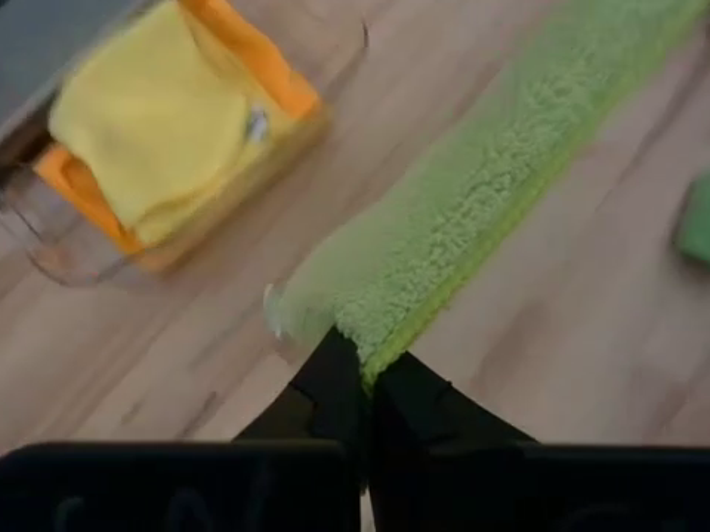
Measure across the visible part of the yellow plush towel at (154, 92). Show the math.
Physical size ~ 13.6 cm
Edges: (109, 40), (232, 180)
Apparent size = sqrt((232 - 109)**2 + (180 - 40)**2) = 186 px
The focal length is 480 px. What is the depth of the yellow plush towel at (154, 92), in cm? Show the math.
Distance from the camera = focal length * physical size / apparent size = 480 * 13.6 / 186 = 35.1 cm
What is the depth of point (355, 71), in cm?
40.5
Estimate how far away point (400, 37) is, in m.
0.411
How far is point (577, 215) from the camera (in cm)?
38.8
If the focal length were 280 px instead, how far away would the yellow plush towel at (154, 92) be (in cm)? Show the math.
Distance from the camera = focal length * physical size / apparent size = 280 * 13.6 / 186 = 20.5 cm
